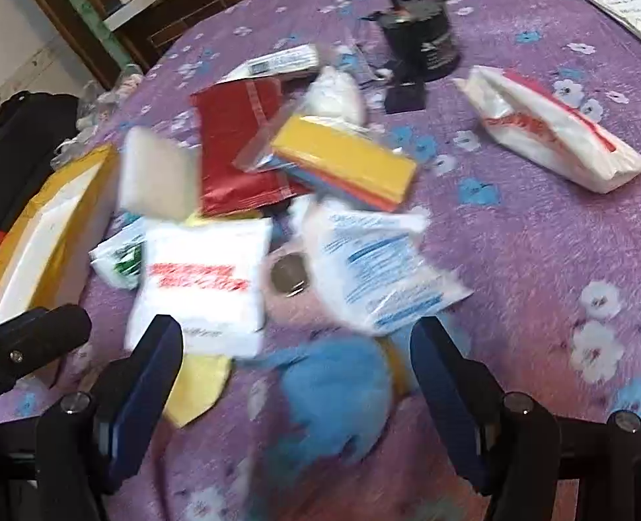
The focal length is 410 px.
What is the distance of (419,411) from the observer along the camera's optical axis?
0.150 metres

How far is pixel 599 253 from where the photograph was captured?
0.508 ft

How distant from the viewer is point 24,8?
1260 millimetres

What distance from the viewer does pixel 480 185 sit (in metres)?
0.208

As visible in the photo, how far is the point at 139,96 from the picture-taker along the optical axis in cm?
60.7

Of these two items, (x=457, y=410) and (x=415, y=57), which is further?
(x=415, y=57)

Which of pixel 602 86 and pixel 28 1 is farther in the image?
pixel 28 1

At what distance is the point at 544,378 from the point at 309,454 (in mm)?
95

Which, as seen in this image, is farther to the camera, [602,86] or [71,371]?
[71,371]

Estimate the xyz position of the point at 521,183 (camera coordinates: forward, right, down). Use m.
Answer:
(0.200, 0.110, -0.039)

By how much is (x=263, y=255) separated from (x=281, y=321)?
0.038 meters

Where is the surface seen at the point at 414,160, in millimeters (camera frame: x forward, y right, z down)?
(246, 59, -62)

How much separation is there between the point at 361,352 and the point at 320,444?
0.039 metres

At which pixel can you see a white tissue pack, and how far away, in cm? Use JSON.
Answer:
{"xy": [552, 135], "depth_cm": 17.0}

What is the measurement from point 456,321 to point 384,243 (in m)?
0.047

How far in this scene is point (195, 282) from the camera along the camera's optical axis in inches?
8.35

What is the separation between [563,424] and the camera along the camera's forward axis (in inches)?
2.91

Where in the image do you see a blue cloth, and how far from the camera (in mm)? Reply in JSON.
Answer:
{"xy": [332, 393], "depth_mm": 147}

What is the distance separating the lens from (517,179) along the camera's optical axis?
0.664 ft

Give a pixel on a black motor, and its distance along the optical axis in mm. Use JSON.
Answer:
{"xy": [417, 43], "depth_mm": 271}
